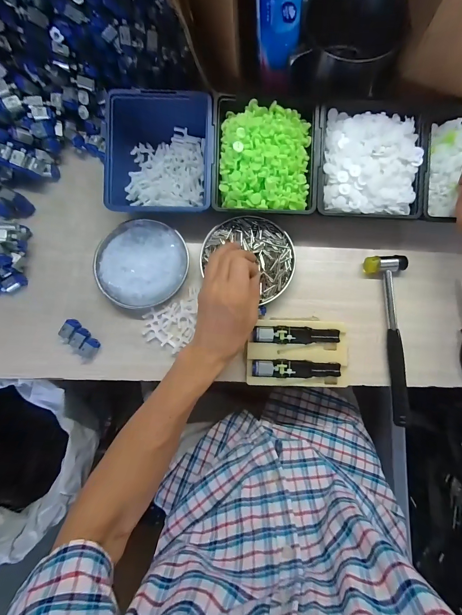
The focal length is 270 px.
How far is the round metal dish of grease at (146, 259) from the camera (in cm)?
40.1
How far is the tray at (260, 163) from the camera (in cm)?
38.7
